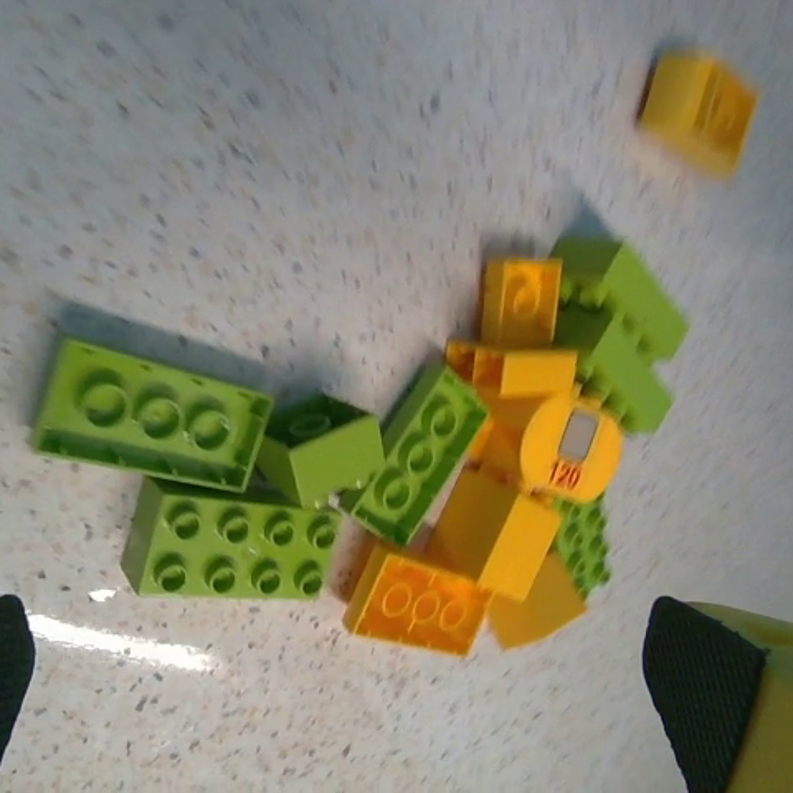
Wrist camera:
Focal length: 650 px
Is the glossy yellow-orange brick seen at (407,602) less than 0.07 m wide from edge to edge?
yes

Hey, quick question: would the long green brick seen at (124,412) be too wide for the gripper if the fingers open to 0.02 m?
yes

Relative to the long green brick seen at (124,412), is the glossy yellow-orange brick seen at (407,602) on the left or the right in the image?
right

To head to the long green brick seen at (124,412), should the glossy yellow-orange brick seen at (407,602) move down or up in the image?
up

